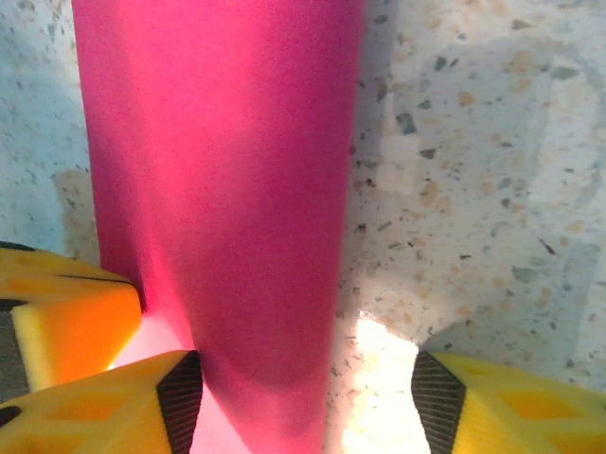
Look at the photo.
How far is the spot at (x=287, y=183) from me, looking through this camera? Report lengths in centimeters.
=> It's about 7.8 centimeters away.
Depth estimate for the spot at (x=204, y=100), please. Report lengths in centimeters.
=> About 8.0 centimeters.
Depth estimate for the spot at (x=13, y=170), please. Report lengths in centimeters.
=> About 12.5 centimeters.
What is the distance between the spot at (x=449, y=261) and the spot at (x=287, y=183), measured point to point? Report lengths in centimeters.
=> My estimate is 4.0 centimeters.
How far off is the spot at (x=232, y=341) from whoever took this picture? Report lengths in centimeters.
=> About 9.6 centimeters from the camera.
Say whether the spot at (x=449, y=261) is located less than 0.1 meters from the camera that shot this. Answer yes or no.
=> Yes.
